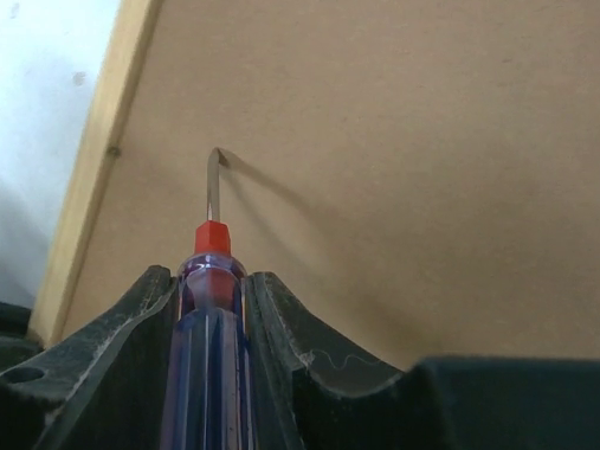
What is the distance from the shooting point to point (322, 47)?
20.8cm

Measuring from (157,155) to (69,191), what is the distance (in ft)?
0.182

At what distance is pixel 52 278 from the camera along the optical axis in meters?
0.256

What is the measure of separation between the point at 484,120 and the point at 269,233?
3.65 inches

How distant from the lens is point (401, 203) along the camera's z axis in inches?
8.07

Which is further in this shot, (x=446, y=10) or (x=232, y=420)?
(x=446, y=10)

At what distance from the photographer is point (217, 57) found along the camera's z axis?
8.75 inches

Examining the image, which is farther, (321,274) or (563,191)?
(321,274)

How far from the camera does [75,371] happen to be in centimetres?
7.2

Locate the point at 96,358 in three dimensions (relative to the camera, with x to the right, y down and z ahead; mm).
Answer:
(-32, 21, 78)

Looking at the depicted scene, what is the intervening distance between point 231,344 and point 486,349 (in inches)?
4.73

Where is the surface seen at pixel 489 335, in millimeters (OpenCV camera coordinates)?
(68, 40, 201)

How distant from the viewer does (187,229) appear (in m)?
0.234

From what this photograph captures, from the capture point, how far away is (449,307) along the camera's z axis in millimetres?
203

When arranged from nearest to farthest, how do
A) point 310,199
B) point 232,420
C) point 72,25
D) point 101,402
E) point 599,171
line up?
point 101,402 < point 232,420 < point 599,171 < point 310,199 < point 72,25

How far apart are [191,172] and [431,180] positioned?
103mm

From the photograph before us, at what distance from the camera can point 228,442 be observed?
0.100m

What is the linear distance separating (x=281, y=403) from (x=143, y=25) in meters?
0.204

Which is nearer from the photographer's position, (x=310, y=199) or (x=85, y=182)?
(x=310, y=199)

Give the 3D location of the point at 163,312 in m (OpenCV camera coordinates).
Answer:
(-0.030, 0.019, 0.111)

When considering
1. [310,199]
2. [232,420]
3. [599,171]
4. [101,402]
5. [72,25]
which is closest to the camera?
[101,402]

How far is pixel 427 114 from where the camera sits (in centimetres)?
20.0

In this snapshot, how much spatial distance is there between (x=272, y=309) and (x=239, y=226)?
0.118 metres
